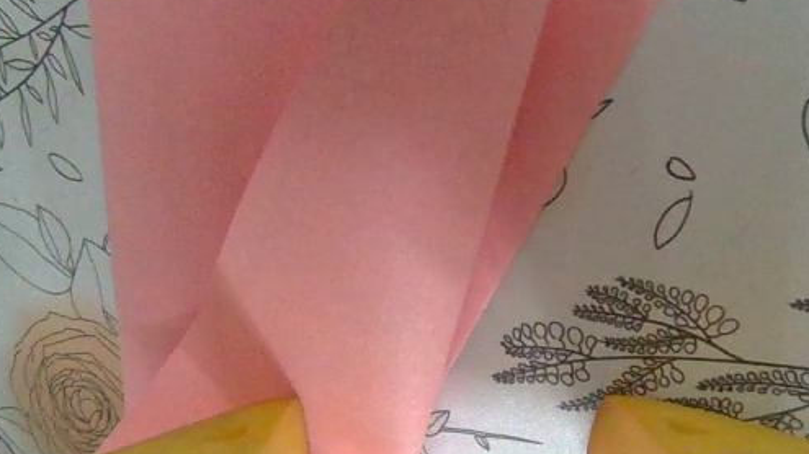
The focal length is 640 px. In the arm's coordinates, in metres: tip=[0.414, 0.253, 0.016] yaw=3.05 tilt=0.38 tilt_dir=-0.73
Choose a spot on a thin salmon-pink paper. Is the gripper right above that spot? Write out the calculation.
Thin salmon-pink paper: at (344, 128)
Spot straight below the gripper: (467, 413)
Error right in the image: about -0.013 m
Error up in the image: about 0.044 m
Image right, in the arm's axes = (cos(yaw), sin(yaw)) = (cos(3.05), sin(3.05)) = (-0.996, 0.091)
Image up, in the arm's axes = (-sin(yaw), cos(yaw)) = (-0.091, -0.996)
Move = error right * image right + error up * image up = -0.013 * (-0.996, 0.091) + 0.044 * (-0.091, -0.996) = (0.009, -0.045) m
Target = tip + move = (0.414, 0.253) + (0.009, -0.045) = (0.423, 0.208) m
Length of the move = sqrt(0.009^2 + (-0.045)^2) = 0.046 m
Lined up (within 0.02 m)? 0.046 >= 0.02, so no
